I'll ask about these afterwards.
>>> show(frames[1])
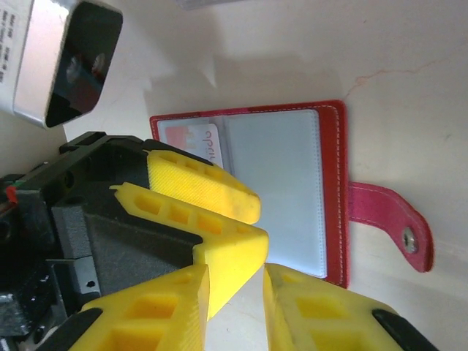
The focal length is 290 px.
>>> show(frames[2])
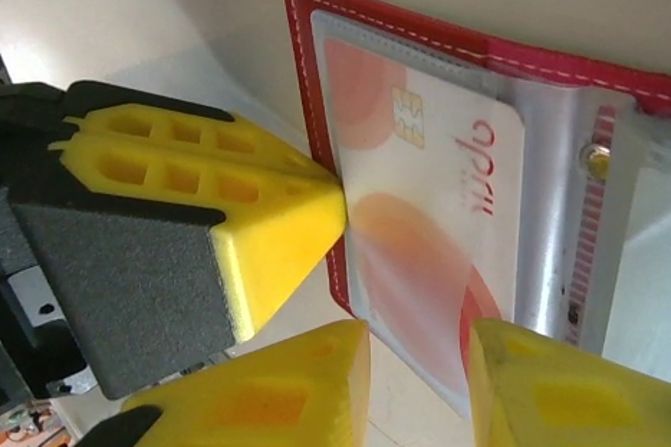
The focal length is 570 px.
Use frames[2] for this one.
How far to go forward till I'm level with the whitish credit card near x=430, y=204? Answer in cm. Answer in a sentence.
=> Projected onto the approach axis, the distance from the fingertips to the whitish credit card near x=430, y=204 comes to 3 cm.
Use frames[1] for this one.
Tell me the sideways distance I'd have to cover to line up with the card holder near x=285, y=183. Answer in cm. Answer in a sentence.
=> The horizontal offset in the image from the tool tip to the card holder near x=285, y=183 is 3 cm to the right.
